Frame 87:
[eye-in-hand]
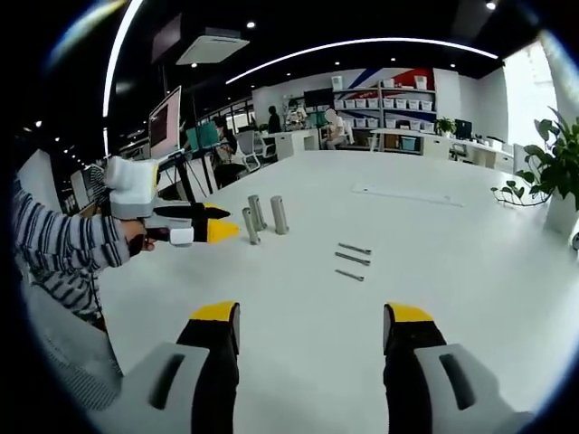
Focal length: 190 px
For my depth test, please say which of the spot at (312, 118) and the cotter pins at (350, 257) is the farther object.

The spot at (312, 118)

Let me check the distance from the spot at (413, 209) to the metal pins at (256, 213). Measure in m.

0.32m

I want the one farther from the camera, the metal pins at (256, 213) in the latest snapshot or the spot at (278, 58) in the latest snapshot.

The spot at (278, 58) in the latest snapshot

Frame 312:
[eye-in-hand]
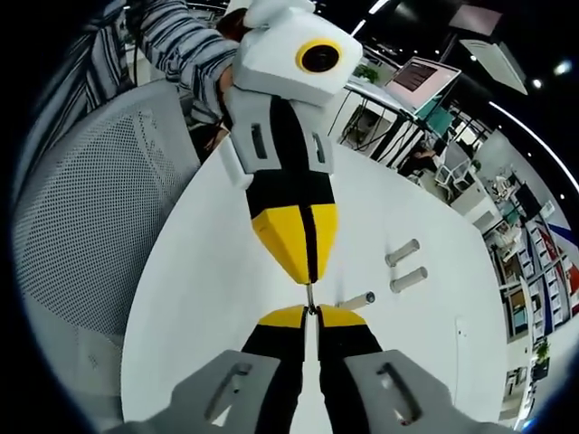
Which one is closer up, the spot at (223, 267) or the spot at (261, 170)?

The spot at (261, 170)

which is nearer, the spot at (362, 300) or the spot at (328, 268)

The spot at (362, 300)

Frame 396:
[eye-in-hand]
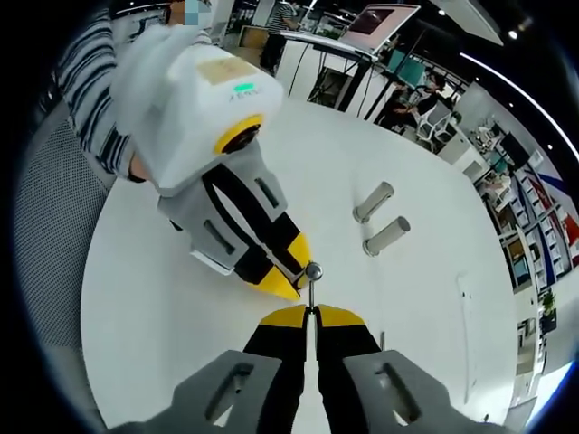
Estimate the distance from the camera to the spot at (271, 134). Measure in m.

0.29m

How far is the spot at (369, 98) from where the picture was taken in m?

1.52m

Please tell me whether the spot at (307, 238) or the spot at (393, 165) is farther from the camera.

The spot at (393, 165)

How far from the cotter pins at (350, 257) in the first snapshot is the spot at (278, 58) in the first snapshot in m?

5.19m

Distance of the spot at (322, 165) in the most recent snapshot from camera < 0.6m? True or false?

True

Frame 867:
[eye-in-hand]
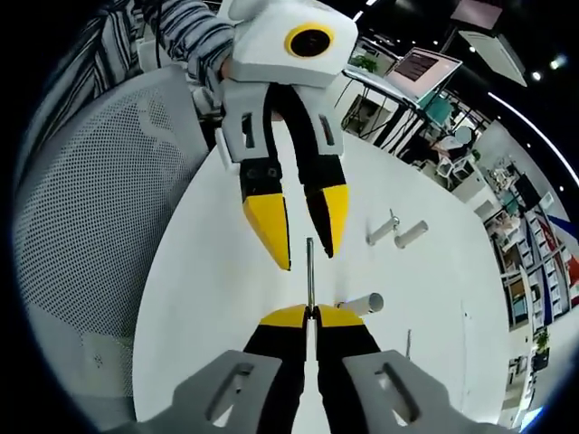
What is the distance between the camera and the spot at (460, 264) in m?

0.37m

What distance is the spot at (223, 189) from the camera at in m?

0.25m

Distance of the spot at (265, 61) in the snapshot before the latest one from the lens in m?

2.26m

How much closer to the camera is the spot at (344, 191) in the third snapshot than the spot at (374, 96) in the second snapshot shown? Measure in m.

0.13m

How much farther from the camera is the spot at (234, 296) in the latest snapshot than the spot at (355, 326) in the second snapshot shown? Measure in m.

0.10m

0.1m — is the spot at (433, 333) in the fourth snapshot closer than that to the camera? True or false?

False

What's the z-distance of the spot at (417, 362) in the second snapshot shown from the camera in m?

0.20m

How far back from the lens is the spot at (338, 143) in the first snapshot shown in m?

4.05m

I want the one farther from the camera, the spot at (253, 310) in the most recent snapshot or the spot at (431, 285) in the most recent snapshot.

The spot at (431, 285) in the most recent snapshot

